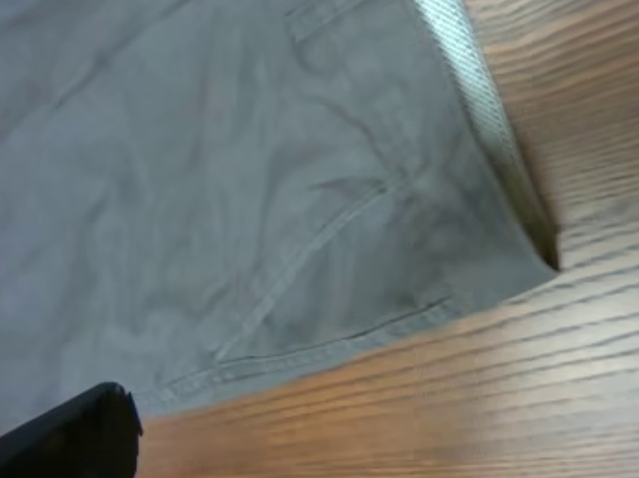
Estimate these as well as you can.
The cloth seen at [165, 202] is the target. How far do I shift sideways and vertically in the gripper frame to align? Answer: Left by 4.8 in; down by 2.1 in
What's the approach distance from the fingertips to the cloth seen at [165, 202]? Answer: ~7.7 in
